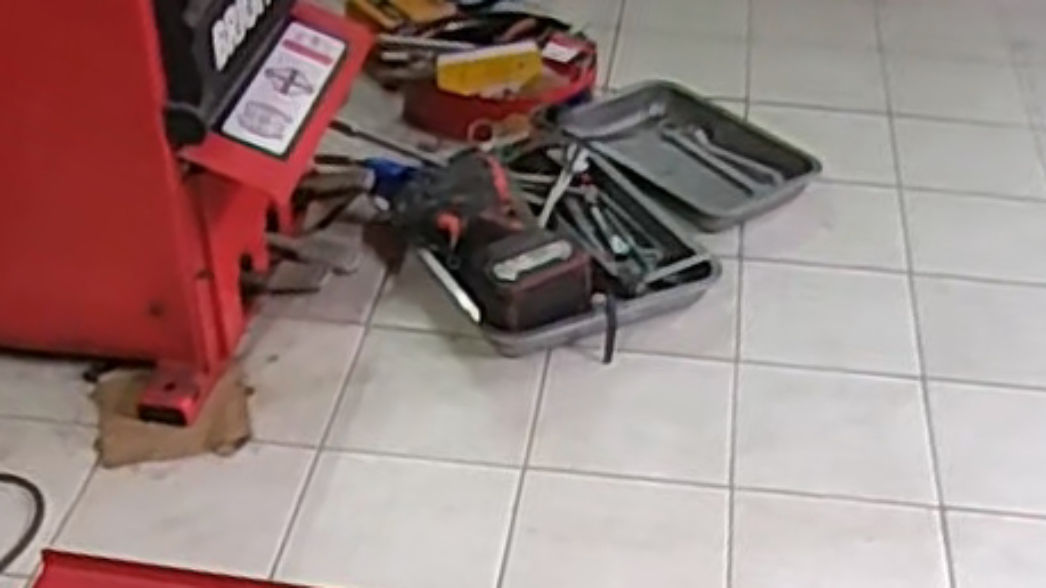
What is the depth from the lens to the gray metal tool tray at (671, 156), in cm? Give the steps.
Edges: (554, 121), (821, 166)
True size parallel to the image plane ≈ 34.7 cm
Size in the image = √((821 − 554)² + (166 − 121)²) = 271 px
Focal length ≈ 1340 px
Distance = focal length × true size / size in the image = 1340 × 34.7 / 271 = 171.6 cm
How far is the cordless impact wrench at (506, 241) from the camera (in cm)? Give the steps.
Edges: (421, 169), (566, 320)
True size parallel to the image plane ≈ 22.7 cm
Size in the image = √((566 − 421)² + (320 − 169)²) = 209 px
Distance = focal length × true size / size in the image = 1340 × 22.7 / 209 = 145.5 cm
